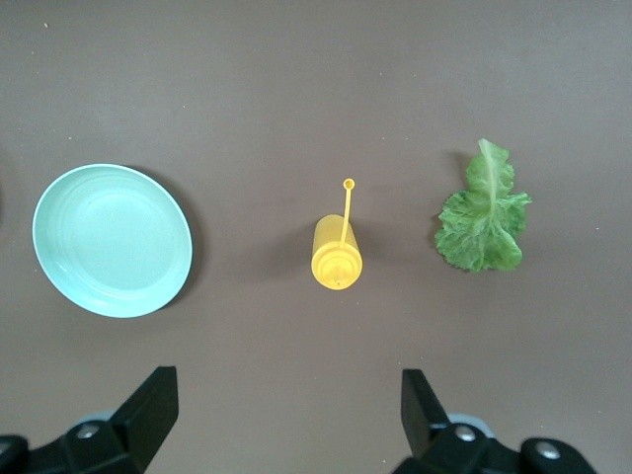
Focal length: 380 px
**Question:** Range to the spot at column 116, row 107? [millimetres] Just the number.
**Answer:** 458

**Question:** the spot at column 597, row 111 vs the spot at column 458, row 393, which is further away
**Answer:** spot at column 458, row 393

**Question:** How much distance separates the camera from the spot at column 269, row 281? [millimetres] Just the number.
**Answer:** 510

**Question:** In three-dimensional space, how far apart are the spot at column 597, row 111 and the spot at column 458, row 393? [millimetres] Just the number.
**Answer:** 411

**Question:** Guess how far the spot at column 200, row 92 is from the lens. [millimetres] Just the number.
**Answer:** 453

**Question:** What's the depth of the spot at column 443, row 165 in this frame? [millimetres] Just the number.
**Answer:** 472

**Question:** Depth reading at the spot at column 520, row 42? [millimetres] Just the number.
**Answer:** 437

